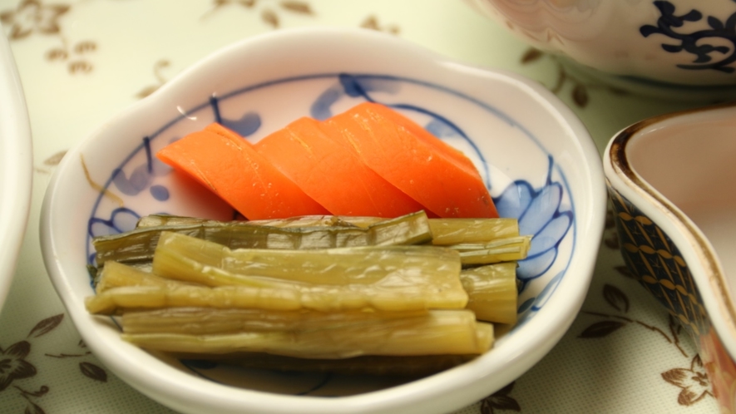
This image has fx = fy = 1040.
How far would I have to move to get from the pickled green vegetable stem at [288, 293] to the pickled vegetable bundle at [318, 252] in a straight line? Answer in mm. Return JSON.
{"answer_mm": 7}
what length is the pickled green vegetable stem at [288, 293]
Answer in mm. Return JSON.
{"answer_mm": 39}
